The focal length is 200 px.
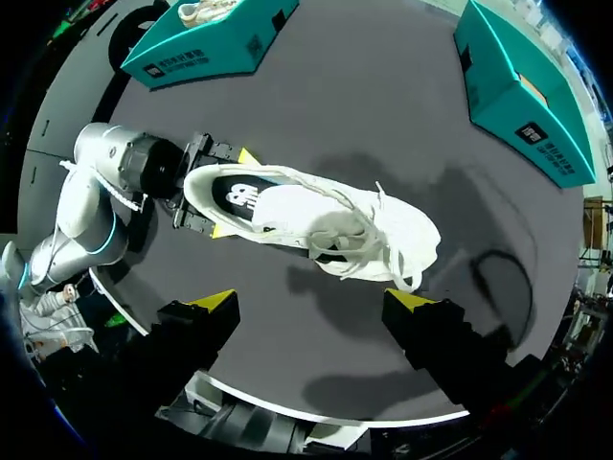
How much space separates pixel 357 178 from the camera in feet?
0.871

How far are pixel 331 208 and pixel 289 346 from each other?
230 millimetres

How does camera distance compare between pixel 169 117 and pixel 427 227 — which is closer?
pixel 427 227

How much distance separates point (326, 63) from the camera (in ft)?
0.901

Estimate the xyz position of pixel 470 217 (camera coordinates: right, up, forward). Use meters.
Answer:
(0.242, 0.005, 0.239)

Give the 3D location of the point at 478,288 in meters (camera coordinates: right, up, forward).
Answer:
(0.273, -0.111, 0.233)

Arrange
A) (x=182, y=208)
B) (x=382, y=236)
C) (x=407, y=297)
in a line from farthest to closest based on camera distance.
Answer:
1. (x=182, y=208)
2. (x=382, y=236)
3. (x=407, y=297)

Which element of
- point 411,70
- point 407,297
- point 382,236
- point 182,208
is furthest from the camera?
point 411,70

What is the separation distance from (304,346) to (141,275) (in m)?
0.385

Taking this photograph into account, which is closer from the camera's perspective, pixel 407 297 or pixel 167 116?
pixel 407 297

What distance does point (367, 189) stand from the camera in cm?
26.3

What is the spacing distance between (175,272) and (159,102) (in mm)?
413

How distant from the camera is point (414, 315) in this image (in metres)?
0.076

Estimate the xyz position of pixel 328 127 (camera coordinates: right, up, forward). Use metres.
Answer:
(0.024, 0.134, 0.272)

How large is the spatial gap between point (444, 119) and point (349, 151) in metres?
0.177

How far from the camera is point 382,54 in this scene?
0.852ft

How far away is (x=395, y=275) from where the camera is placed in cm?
19.8

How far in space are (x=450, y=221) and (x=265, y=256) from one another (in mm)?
274

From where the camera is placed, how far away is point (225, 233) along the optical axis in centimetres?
23.5

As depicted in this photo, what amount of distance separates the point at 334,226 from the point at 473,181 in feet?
0.790

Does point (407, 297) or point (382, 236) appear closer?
point (407, 297)

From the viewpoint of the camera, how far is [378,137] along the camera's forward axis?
0.262 m

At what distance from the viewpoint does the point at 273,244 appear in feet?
0.920
